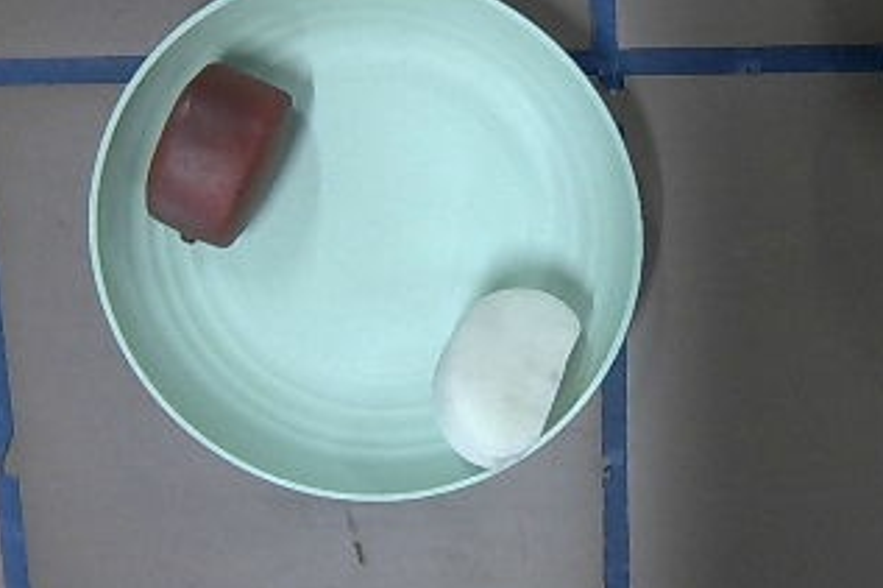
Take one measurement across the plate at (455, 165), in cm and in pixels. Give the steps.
True size ≈ 20.1 cm
Opposite edges: (90, 232), (642, 232)
Apparent size = 642 − 90 = 552 px
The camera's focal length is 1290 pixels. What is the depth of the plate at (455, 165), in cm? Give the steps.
Depth = focal length × true size / apparent size = 1290 × 20.1 / 552 = 47.0 cm
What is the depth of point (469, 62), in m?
0.481
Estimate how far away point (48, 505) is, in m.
0.520
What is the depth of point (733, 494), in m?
0.517
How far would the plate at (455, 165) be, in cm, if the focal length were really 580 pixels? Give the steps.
Depth = focal length × true size / apparent size = 580 × 20.1 / 552 = 21.1 cm
